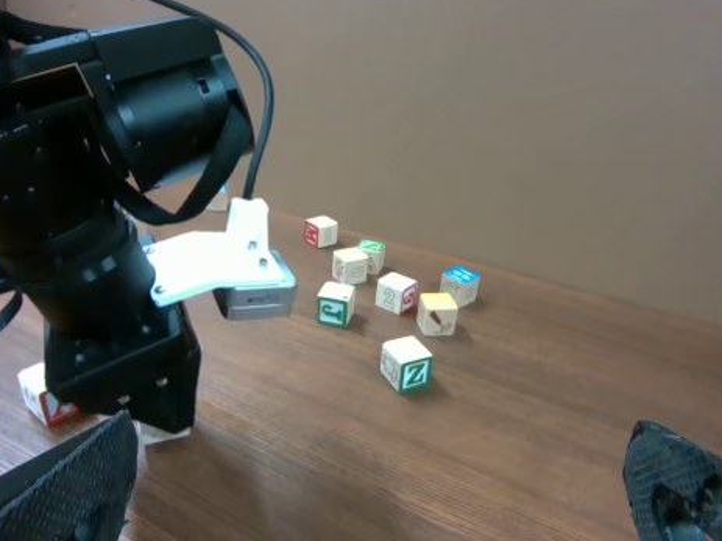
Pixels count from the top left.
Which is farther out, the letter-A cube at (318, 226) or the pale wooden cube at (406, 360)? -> The letter-A cube
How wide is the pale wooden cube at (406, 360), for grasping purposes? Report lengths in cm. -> Approx. 4.4 cm
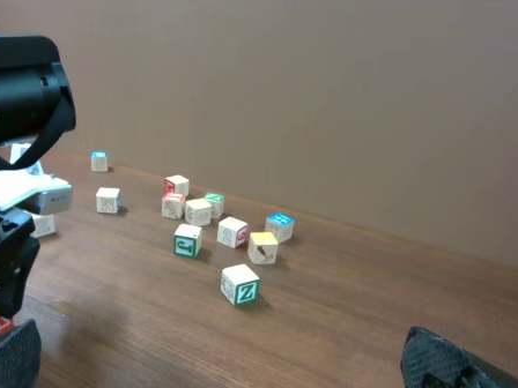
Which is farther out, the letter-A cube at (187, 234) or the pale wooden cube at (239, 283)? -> The letter-A cube
